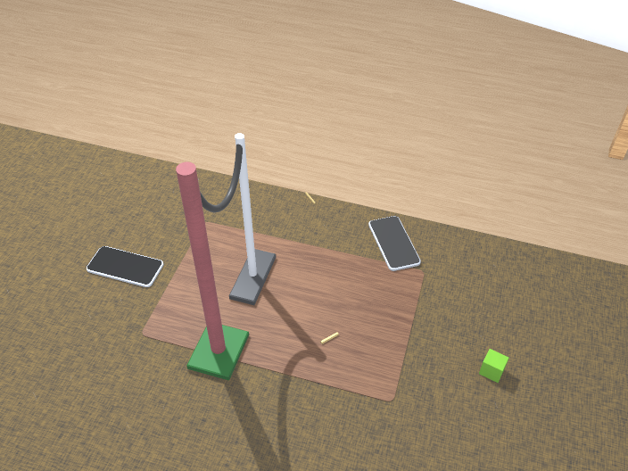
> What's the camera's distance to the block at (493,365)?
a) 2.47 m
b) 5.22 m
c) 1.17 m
c
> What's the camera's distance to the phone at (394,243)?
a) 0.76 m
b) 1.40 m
b
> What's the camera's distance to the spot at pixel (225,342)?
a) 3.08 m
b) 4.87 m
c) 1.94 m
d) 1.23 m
d
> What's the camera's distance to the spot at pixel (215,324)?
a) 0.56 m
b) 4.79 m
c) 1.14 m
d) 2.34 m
c
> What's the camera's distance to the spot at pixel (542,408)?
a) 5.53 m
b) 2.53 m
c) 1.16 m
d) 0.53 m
c
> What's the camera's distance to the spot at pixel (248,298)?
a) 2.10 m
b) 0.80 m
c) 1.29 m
c
